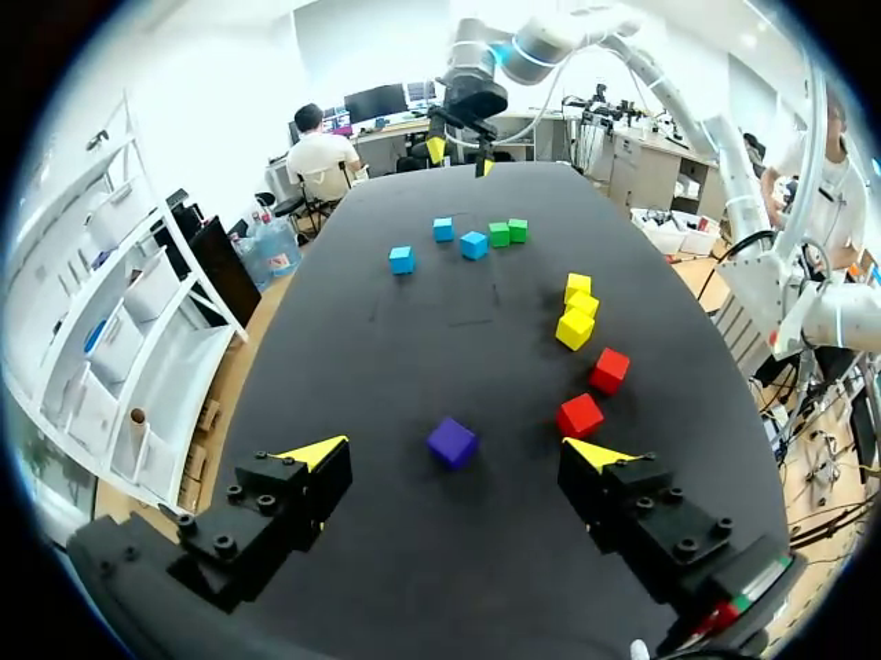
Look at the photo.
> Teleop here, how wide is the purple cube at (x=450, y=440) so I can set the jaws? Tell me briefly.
Just about 3.7cm.
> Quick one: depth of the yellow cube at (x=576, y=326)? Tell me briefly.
It's roughly 29.3cm from the lens.
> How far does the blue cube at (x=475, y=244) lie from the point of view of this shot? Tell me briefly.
Estimated at 41.8cm.
